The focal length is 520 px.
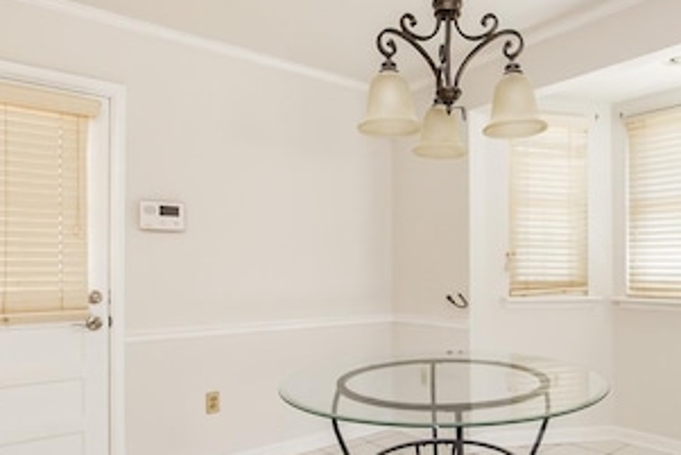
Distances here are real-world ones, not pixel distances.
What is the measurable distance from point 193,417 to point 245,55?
2.18m

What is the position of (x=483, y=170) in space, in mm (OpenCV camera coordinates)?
(976, -356, 3317)

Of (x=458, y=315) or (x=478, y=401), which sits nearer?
(x=478, y=401)

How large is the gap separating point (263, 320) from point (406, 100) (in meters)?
2.08

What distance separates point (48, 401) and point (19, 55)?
1664 mm

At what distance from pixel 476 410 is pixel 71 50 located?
2.72m

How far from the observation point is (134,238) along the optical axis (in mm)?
3135

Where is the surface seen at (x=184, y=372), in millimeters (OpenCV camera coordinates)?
(-817, 851, 3175)

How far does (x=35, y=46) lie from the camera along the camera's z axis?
3004 mm

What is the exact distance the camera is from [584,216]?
331 cm

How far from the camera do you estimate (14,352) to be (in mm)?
2846

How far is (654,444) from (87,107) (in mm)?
3832

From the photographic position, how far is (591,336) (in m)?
3.21

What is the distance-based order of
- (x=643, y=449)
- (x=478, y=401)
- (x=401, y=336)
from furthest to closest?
(x=401, y=336) → (x=643, y=449) → (x=478, y=401)

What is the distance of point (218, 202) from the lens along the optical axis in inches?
133

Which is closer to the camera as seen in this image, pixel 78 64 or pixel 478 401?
pixel 478 401

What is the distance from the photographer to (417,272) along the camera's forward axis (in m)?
3.70

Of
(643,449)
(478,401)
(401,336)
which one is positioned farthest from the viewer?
(401,336)

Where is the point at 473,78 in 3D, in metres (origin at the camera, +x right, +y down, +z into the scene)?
(0.94, -0.97, 3.42)

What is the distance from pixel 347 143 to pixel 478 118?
0.96m

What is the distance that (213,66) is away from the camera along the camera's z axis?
342 centimetres

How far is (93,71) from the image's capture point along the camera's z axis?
312 cm
